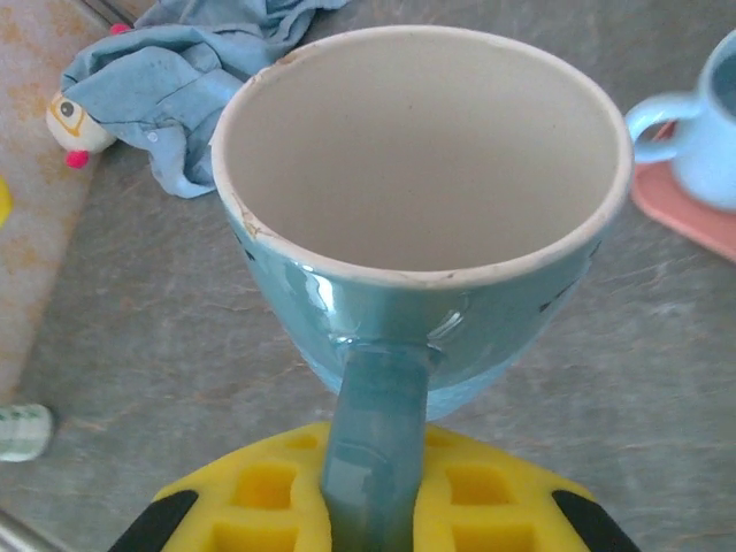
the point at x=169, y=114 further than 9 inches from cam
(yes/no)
yes
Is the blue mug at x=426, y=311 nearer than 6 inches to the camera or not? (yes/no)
yes
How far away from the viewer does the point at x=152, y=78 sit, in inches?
20.0 inches
